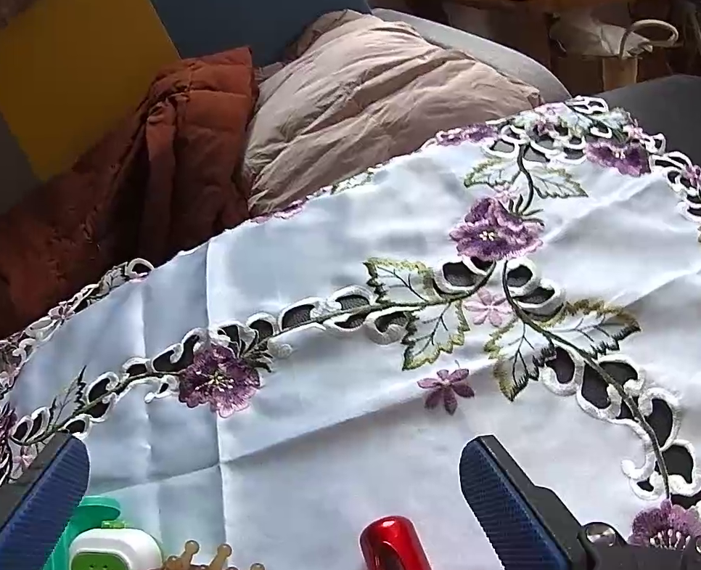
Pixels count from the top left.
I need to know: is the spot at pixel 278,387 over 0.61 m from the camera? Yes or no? No
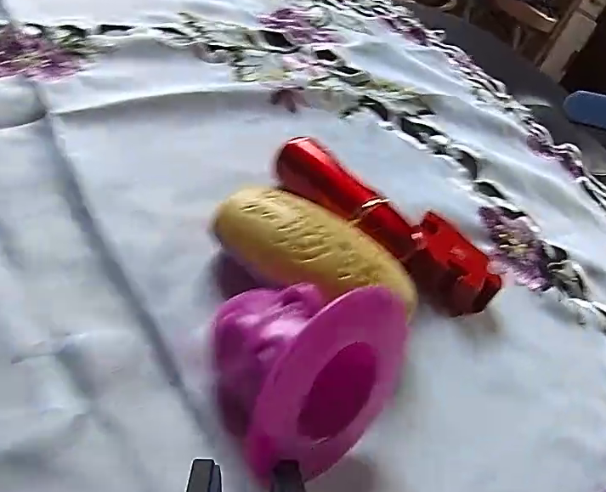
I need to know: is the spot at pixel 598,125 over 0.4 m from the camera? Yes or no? No
